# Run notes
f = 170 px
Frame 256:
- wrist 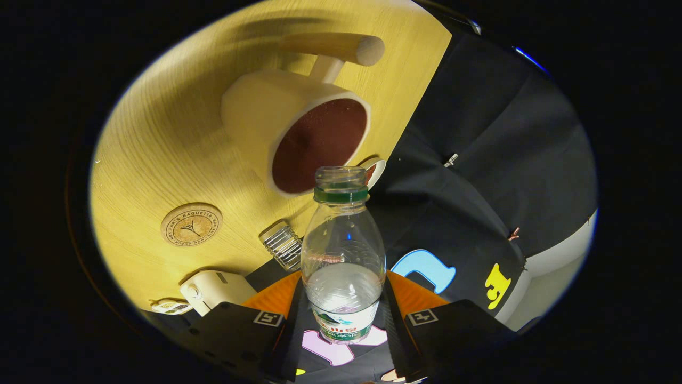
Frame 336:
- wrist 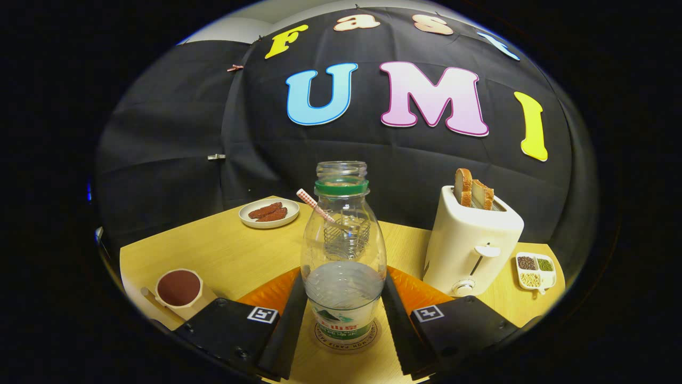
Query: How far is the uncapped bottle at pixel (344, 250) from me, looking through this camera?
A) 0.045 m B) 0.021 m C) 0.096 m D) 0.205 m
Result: C
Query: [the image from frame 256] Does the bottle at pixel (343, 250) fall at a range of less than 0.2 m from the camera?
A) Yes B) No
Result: A
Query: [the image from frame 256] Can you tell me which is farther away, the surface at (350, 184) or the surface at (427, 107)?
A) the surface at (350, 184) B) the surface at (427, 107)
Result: B
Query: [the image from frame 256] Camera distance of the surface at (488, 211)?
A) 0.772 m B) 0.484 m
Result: A
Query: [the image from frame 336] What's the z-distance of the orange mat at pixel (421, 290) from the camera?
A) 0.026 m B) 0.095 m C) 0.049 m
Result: B
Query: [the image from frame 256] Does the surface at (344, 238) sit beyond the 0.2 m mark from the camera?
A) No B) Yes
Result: A
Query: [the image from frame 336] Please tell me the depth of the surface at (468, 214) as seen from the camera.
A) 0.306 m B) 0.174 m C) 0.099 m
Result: B
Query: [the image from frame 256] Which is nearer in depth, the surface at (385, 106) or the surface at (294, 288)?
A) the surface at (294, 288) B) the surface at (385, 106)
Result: A
